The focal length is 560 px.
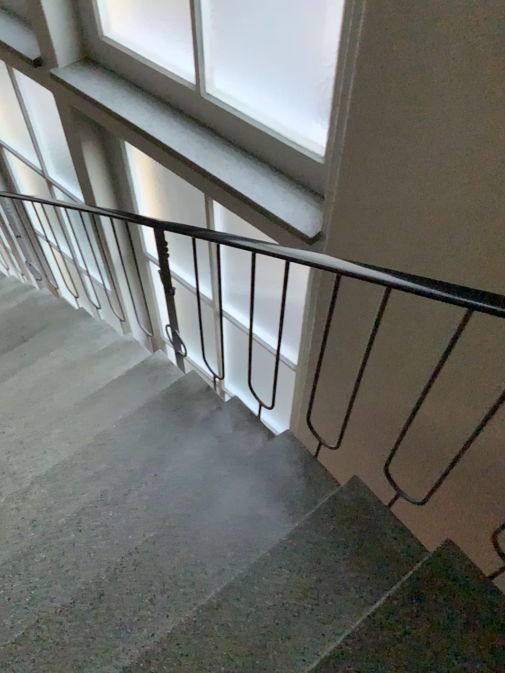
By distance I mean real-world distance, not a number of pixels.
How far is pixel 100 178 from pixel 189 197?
552mm

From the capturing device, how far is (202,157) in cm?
212

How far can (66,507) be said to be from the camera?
2102 millimetres

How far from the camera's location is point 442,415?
1.87m

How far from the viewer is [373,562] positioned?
156 cm

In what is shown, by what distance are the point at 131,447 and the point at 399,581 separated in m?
1.26

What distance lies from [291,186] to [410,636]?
145cm

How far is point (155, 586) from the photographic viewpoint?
5.54ft

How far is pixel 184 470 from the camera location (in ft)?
6.84

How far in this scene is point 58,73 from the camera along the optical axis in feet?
8.16

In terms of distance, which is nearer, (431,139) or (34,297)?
(431,139)

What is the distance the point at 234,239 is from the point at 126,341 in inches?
55.1

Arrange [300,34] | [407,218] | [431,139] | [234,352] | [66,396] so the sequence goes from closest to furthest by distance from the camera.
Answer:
[431,139], [407,218], [300,34], [66,396], [234,352]

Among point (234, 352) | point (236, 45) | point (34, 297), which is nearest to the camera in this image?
point (236, 45)

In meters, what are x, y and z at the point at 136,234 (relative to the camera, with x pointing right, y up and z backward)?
(-0.65, 0.54, -3.15)

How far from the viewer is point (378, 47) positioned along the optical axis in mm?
1244

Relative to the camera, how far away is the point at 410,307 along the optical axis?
5.38ft

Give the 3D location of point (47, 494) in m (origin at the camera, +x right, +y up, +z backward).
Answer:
(-0.81, -0.65, -2.20)

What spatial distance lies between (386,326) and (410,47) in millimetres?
858

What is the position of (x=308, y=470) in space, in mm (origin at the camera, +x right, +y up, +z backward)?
(193, -485, -1917)

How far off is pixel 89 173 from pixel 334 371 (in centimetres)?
178

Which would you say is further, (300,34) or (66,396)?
(66,396)

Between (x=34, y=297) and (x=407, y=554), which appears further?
(x=34, y=297)
